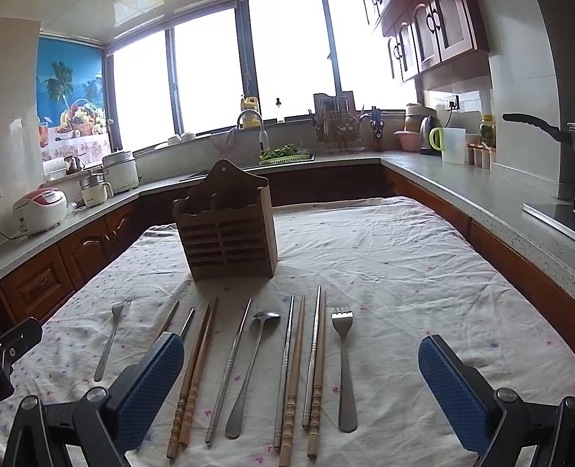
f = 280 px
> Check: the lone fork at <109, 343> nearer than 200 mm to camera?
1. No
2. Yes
1
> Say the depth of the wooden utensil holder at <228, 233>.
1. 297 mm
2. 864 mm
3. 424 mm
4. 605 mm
3
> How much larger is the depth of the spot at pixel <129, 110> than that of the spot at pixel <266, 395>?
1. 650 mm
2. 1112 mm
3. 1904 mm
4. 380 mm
3
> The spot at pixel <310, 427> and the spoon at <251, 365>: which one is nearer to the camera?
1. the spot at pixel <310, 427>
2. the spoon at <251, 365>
1
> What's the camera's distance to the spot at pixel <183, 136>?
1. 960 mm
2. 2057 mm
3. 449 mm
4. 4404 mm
2
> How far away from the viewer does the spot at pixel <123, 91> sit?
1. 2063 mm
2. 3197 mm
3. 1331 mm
1
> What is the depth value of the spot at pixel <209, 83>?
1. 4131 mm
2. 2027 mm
2
